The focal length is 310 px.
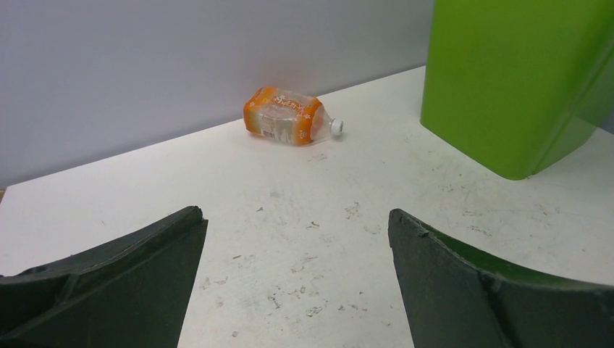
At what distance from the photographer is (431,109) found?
1.959 ft

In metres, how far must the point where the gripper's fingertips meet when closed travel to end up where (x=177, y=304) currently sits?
0.062

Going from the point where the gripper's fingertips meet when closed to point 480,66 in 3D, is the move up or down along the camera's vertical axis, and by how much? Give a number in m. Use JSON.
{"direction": "up", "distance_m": 0.184}

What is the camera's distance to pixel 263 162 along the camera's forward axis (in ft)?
1.989

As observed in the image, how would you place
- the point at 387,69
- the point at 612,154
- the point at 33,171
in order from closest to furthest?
the point at 612,154 < the point at 33,171 < the point at 387,69

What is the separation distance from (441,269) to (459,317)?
14 millimetres

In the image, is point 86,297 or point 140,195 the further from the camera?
point 140,195

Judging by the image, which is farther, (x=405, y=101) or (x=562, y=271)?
(x=405, y=101)

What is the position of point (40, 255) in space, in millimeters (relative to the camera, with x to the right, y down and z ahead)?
(-424, 124, 496)

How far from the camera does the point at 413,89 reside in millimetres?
745

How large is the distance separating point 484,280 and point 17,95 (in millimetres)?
730

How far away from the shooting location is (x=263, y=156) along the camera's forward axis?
2.020 ft

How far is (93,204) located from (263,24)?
46.6cm

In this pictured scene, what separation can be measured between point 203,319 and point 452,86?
1.723 ft

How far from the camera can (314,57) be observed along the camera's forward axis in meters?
0.701

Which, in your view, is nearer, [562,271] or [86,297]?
[86,297]

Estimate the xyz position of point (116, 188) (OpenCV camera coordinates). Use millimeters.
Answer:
(-356, 19, 587)

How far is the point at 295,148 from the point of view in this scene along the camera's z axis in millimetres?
624

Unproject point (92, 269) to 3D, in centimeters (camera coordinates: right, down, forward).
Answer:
(-5.1, 2.2, 7.5)

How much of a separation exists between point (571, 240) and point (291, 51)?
590 mm

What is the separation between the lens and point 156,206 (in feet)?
1.787

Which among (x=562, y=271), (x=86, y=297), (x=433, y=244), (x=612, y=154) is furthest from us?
(x=612, y=154)

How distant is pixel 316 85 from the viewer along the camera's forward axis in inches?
29.51

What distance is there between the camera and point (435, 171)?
54.8 cm

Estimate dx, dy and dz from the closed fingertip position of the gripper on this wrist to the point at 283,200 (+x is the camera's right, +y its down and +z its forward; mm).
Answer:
(-32, 21, 382)

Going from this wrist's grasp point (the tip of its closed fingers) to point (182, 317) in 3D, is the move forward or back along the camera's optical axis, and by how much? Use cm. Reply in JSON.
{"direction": "back", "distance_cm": 2.5}

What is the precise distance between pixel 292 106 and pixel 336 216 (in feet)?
0.815
